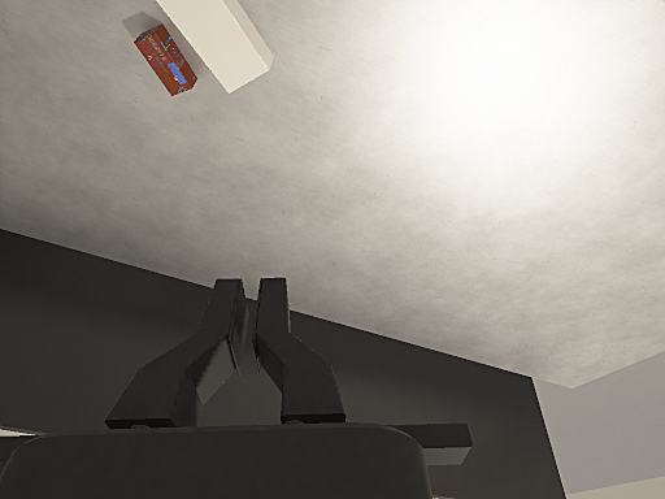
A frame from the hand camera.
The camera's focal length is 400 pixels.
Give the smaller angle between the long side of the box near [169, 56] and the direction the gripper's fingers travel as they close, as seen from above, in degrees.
68
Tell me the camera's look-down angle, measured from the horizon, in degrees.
41
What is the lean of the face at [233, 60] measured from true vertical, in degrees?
90
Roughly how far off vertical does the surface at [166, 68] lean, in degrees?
89
